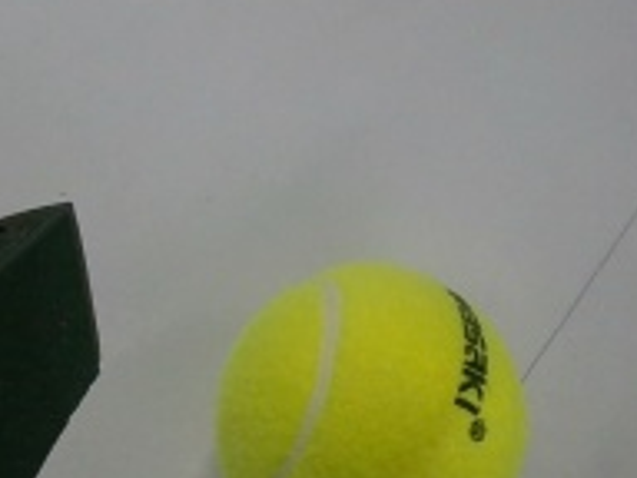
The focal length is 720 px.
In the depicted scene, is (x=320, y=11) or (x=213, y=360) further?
(x=320, y=11)

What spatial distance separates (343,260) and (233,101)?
6.0 cm

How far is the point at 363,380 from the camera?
0.410ft

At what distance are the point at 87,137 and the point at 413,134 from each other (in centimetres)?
9.5

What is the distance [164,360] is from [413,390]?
8.4 centimetres

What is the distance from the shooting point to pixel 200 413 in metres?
0.182

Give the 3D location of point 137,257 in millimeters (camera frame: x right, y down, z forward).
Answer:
(-48, 5, 198)

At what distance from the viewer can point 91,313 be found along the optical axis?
0.094 metres

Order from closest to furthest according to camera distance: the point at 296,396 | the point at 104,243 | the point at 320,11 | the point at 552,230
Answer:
the point at 296,396
the point at 104,243
the point at 552,230
the point at 320,11

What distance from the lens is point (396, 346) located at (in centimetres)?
12.9

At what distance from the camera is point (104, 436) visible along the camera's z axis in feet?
0.580

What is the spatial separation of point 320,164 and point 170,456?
9.3cm

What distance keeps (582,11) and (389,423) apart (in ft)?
0.641

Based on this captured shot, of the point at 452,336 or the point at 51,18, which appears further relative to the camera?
the point at 51,18

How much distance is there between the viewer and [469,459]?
4.92 inches

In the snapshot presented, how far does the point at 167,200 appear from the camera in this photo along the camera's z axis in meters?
0.206

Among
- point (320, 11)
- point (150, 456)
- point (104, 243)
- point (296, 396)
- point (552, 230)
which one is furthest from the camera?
point (320, 11)

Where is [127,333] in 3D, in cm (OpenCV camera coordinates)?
(-4.9, 2.5, 18.9)

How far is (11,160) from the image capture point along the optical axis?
0.673ft

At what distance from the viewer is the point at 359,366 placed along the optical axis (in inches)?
4.97

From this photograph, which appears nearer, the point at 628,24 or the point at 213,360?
the point at 213,360

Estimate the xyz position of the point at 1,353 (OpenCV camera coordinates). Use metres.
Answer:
(-0.032, 0.012, 0.076)

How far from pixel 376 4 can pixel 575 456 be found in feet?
0.515
